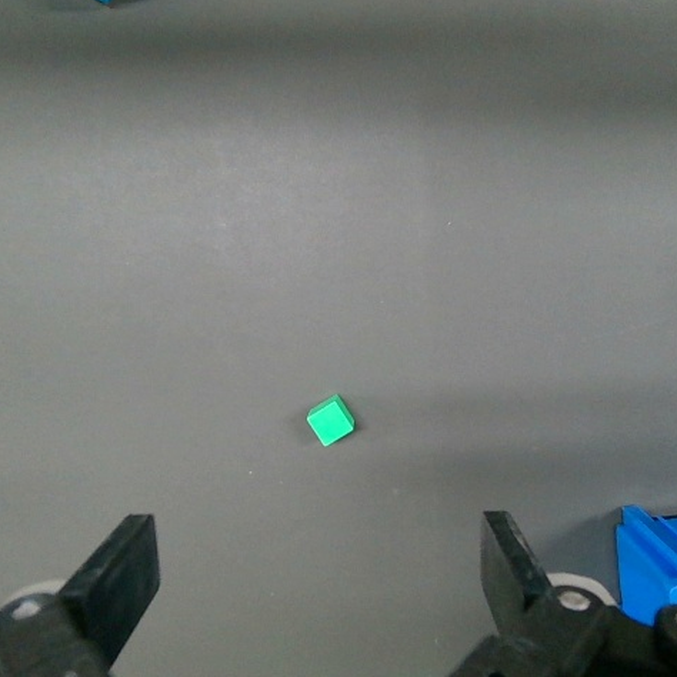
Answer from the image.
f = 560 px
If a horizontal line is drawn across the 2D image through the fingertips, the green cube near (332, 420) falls above it.
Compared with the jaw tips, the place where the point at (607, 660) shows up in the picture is lower.
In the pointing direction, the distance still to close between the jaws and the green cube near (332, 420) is 15.8 in.
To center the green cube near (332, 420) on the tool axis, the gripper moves 0.6 in to the left and 2.2 in down.
